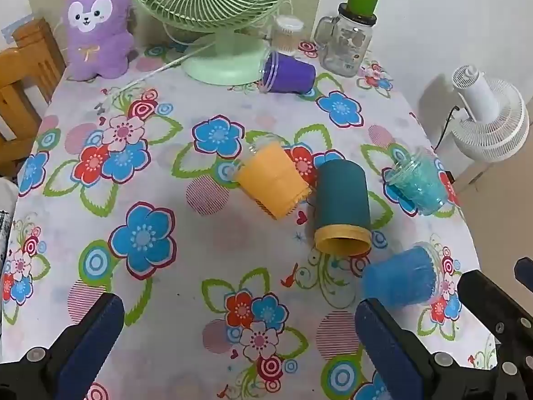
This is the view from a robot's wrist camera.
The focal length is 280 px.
I'm trying to tell which is farther from the camera, the purple cup near column 287, row 73 or the orange cup near column 274, row 185. Tell me briefly.

The purple cup is more distant.

Give your best guess for how wide the orange cup near column 274, row 185 is. Tell me briefly.

Somewhere near 72mm.

For the log: distance between the floral tablecloth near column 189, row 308 and the turquoise glitter cup near column 417, row 185? Tell me briefly.

I get 327mm.

Estimate how far the orange cup near column 274, row 185 lies from the green cap near column 363, row 0 in the physical scene. Tell me briefly.

Roughly 377mm.

Is the blue cup near column 401, row 278 or is the purple plush toy the farther one from the camera? Tell me briefly.

Probably the purple plush toy.

